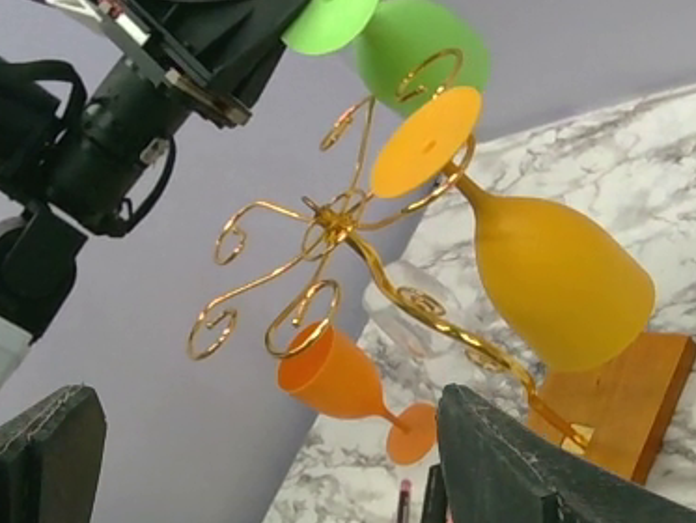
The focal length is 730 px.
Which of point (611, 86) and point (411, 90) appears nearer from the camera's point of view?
point (411, 90)

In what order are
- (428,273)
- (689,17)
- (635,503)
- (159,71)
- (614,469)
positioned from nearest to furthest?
(635,503), (159,71), (614,469), (689,17), (428,273)

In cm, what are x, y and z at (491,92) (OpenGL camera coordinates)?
(18.4, 21.7, -97.6)

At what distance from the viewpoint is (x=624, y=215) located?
0.77 meters

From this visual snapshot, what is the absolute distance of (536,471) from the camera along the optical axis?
3.73 inches

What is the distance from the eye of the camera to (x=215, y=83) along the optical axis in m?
0.44

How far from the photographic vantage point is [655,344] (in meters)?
0.62

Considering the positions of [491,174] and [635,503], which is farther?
[491,174]

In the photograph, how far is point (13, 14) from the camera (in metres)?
0.81

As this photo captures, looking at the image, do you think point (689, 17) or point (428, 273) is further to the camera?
point (428, 273)

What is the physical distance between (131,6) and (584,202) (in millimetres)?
550

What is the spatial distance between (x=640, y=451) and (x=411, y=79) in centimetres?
33.5

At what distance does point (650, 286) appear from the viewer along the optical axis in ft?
1.44

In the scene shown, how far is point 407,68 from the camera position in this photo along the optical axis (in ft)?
1.50

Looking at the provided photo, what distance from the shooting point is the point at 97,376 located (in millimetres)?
833

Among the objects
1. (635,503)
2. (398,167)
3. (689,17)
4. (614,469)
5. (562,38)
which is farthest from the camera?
(562,38)

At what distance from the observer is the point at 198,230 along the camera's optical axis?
3.009 feet

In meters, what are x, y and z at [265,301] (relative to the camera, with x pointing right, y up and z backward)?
(-0.110, -0.054, -0.966)

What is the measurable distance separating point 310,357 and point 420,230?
359 millimetres

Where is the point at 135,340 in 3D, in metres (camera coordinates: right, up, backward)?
(-0.256, -0.095, -0.861)

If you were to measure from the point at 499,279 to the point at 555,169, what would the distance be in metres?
0.52

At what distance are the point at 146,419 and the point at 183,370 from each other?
0.246 ft

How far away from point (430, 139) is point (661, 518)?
13.15 inches
